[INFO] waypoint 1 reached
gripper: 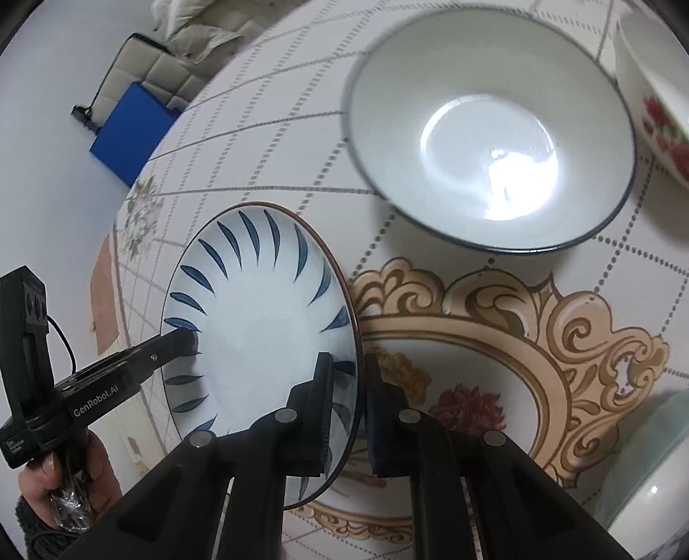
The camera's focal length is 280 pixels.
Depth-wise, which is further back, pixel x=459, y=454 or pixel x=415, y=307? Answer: pixel x=415, y=307
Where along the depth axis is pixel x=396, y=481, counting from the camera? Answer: 148 mm
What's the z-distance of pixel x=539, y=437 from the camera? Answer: 108 mm
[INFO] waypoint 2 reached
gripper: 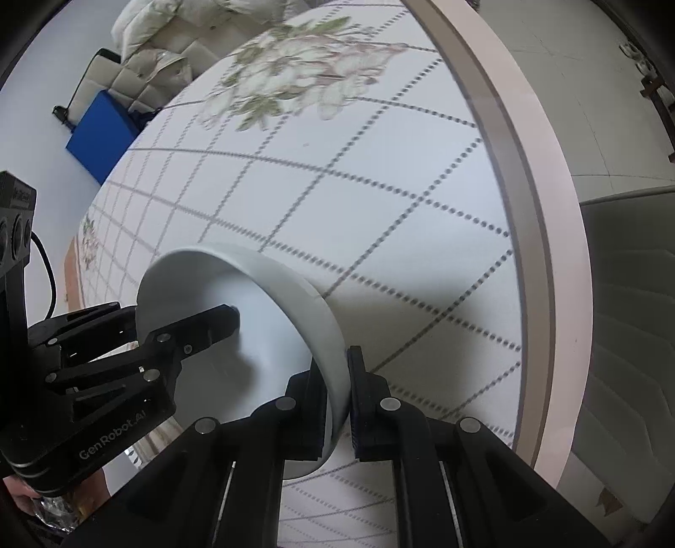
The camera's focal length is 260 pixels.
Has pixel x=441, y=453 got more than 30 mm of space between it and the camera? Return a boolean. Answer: true
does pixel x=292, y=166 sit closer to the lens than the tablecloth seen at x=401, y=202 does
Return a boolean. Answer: false
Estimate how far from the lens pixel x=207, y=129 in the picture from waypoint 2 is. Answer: 174 mm
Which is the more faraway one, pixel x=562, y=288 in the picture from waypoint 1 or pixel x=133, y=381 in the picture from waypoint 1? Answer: pixel x=133, y=381 in the picture from waypoint 1
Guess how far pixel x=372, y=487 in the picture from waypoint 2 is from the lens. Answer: 159 mm
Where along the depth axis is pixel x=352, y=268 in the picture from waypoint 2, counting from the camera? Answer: 144 mm
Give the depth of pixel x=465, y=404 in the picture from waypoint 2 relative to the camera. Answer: 128 mm
